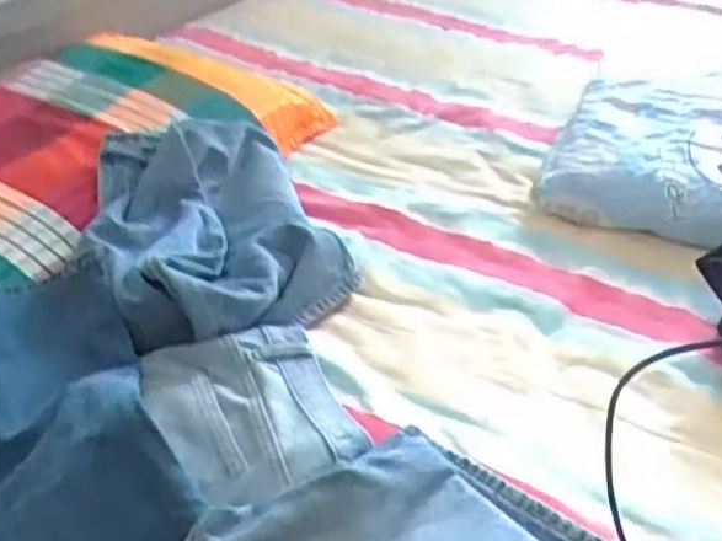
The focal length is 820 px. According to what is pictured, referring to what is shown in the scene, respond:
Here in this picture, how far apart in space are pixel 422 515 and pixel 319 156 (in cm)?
61.6

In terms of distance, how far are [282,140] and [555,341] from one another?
0.505 meters

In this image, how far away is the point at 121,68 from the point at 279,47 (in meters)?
0.371

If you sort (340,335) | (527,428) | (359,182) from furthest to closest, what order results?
(359,182) > (340,335) > (527,428)

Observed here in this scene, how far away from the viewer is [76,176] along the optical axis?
3.227 feet

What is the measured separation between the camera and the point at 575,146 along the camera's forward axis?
1.027m

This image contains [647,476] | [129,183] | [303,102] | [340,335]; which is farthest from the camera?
[303,102]

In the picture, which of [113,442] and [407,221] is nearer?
[113,442]

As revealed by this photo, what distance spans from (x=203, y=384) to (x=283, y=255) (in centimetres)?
17.3

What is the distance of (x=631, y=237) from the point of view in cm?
91.1

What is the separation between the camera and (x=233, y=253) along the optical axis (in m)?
0.881

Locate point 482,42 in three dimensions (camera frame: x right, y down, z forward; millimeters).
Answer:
(225, -422, 1511)

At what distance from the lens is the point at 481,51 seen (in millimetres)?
1531

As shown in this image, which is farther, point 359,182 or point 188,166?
point 359,182

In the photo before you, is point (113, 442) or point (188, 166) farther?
point (188, 166)

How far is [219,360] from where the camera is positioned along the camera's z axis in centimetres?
75.6

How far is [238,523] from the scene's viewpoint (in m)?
0.546

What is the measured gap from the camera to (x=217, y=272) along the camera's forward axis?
2.769 ft

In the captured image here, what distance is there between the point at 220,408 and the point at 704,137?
2.188 ft

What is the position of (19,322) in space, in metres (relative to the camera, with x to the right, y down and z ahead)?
(-0.310, 0.048, 0.766)

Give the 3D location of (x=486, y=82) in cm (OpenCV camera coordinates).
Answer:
(20.1, -30.0, 130.9)

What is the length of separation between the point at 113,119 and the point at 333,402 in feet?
1.572

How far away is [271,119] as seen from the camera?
3.739 feet
